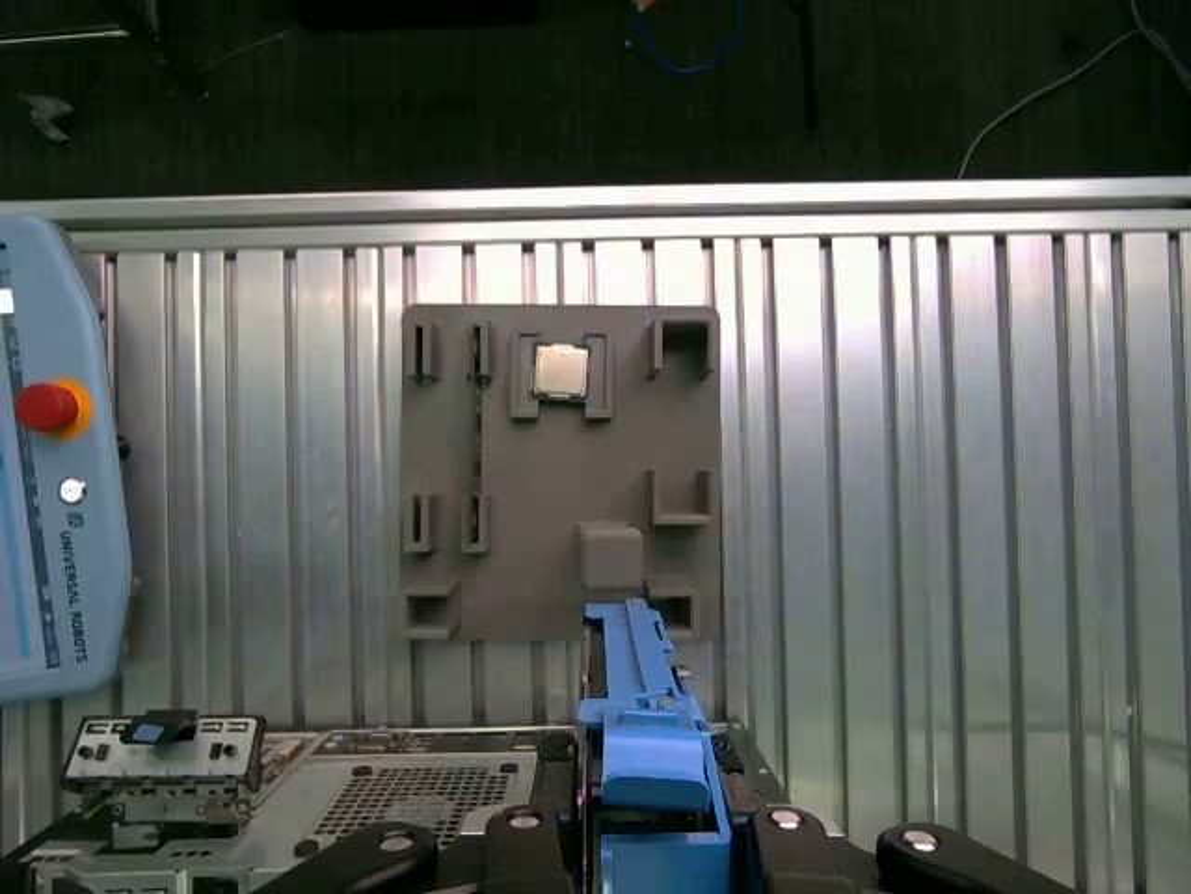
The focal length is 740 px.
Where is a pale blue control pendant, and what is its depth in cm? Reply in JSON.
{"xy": [47, 503], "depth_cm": 43.9}
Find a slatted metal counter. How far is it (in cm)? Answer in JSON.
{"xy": [933, 464], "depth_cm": 48.8}
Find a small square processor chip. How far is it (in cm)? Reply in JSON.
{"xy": [564, 369], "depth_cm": 46.5}
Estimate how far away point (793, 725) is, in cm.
48.1
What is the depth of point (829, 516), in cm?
48.6
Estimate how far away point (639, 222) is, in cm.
48.9
